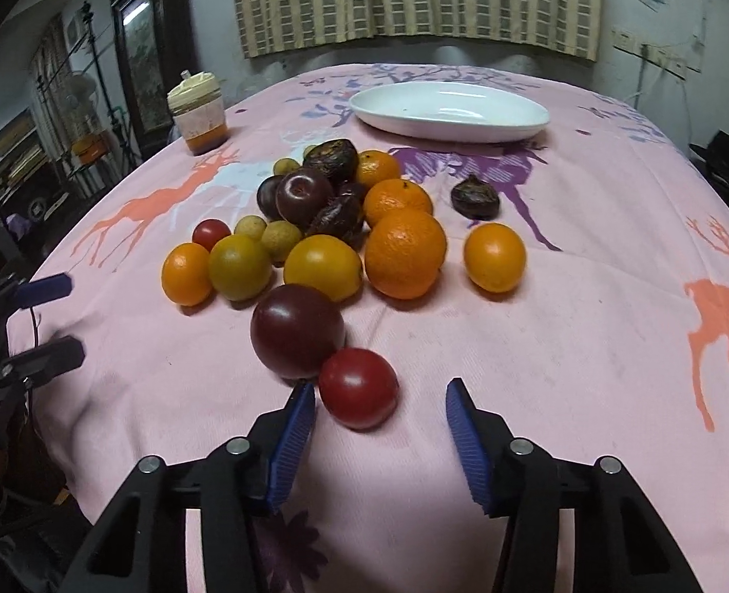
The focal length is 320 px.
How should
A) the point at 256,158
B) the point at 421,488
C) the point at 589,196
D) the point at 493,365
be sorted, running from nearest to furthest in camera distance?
the point at 421,488 < the point at 493,365 < the point at 589,196 < the point at 256,158

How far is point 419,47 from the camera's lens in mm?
910

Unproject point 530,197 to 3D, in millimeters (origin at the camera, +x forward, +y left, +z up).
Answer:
(219, -132, 81)

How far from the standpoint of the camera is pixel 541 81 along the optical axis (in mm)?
531

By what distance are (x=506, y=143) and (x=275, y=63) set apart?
4.427 feet

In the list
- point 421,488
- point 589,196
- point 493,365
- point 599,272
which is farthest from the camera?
point 589,196

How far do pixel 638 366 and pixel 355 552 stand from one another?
0.510ft

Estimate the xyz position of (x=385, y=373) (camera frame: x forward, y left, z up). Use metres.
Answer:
(0.113, -0.007, -0.028)

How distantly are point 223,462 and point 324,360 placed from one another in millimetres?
63

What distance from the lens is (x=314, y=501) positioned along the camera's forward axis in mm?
95

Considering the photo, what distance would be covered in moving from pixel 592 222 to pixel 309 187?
209 millimetres

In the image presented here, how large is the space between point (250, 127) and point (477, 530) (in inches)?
21.11

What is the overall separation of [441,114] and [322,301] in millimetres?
363

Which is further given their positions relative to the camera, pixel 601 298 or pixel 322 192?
pixel 322 192

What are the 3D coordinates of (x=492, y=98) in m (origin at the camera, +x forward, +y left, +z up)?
(0.376, -0.185, 0.298)

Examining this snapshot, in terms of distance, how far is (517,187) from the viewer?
231 mm

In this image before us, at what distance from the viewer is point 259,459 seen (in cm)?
7.3

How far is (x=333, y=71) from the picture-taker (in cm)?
66.2

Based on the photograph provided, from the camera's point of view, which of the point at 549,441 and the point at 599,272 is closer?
the point at 549,441

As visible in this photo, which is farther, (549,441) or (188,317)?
(188,317)

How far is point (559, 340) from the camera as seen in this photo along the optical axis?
0.435ft

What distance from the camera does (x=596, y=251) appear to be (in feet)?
0.561

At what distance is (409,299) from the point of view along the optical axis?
0.507ft
